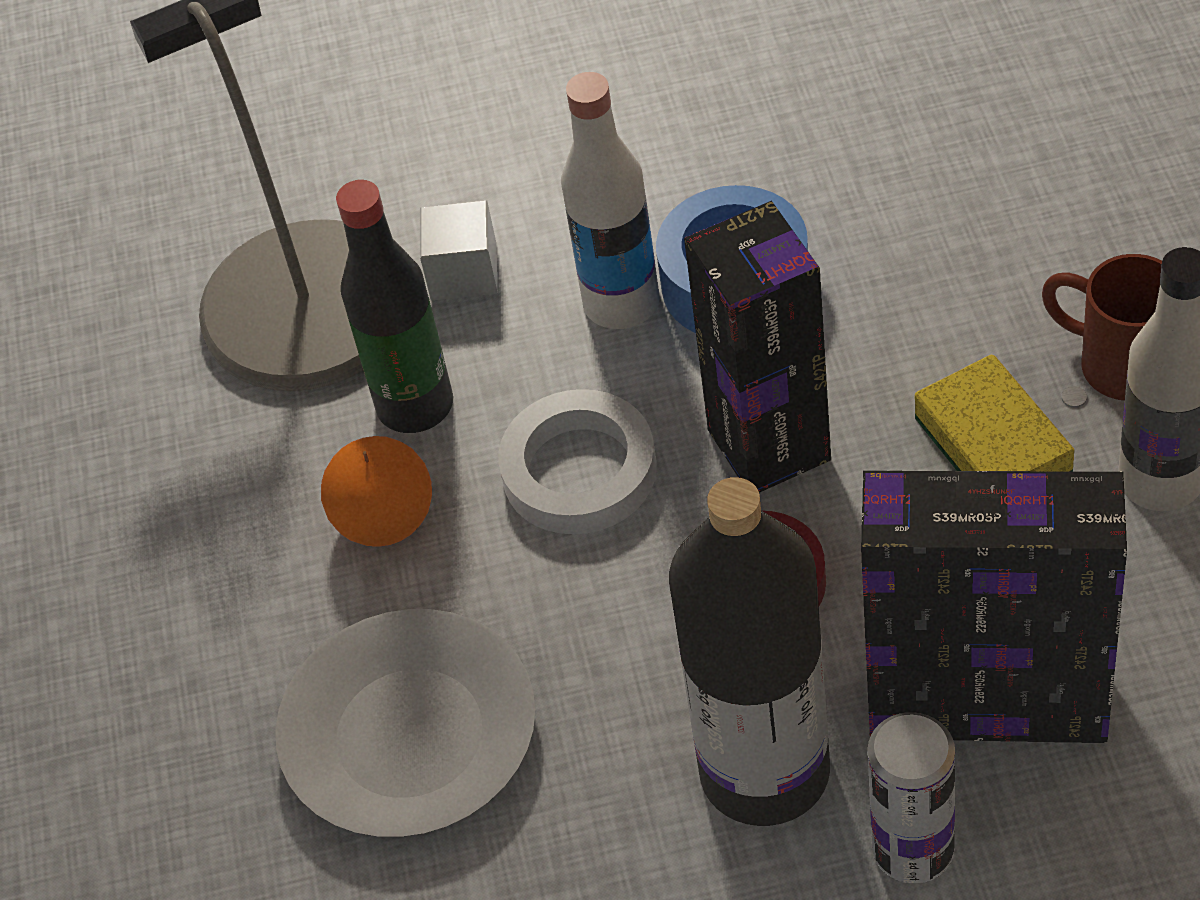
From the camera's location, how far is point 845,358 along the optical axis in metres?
1.885

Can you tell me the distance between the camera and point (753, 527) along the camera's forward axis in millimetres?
1441

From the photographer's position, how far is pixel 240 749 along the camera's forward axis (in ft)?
5.702

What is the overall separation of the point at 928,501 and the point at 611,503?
1.104ft

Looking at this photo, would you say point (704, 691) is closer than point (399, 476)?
Yes

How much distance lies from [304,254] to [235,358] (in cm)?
11.1

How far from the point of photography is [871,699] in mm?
1647

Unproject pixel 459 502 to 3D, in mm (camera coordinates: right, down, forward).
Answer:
(-103, 39, 1844)

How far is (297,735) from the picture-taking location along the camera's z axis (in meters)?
1.721

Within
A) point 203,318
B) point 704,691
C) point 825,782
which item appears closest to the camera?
point 704,691

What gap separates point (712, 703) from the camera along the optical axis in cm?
154.8

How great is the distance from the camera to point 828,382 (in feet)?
6.145

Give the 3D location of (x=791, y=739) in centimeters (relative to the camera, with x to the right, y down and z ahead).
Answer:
(12.0, 18.2, 157.9)

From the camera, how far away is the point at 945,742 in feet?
5.016

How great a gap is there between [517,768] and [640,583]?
0.178m

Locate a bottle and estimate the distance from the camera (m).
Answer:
[1165,393], 1.667 m

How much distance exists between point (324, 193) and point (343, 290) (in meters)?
0.279

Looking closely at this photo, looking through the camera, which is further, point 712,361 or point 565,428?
point 565,428
